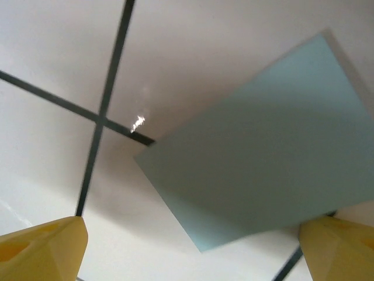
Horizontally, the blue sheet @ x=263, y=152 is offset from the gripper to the right.
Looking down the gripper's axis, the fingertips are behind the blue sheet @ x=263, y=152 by 7 millimetres.
